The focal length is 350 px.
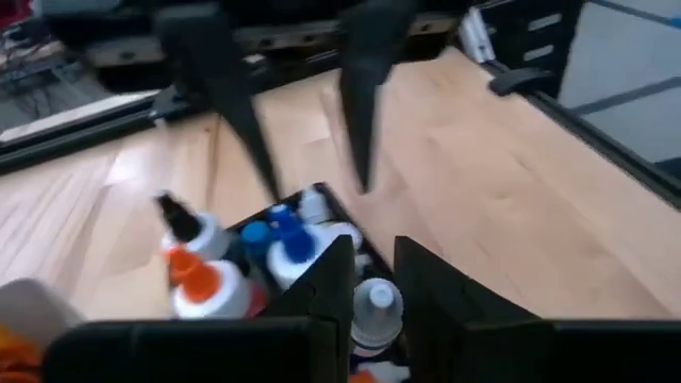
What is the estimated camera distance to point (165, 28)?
125 mm

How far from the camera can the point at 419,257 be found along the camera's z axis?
0.087 metres

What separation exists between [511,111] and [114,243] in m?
0.408

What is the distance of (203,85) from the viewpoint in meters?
0.143

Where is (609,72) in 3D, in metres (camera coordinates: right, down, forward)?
(1.233, -0.564, 1.580)

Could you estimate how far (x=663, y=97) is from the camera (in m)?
1.353

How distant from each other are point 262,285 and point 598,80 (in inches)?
76.15

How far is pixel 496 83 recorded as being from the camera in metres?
0.370

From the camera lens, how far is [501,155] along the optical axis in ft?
0.979

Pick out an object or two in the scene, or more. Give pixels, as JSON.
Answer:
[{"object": "small bottle", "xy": [372, 311]}]

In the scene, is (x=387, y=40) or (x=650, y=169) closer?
(x=387, y=40)

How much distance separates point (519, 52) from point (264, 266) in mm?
544

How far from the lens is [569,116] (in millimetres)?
315

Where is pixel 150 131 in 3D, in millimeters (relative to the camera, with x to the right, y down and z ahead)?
(-275, -90, 489)

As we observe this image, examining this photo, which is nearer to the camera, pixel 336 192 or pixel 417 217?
pixel 417 217

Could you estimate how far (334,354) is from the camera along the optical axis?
58 mm

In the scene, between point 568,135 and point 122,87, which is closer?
point 122,87

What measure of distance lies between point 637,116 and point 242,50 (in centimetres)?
166.7
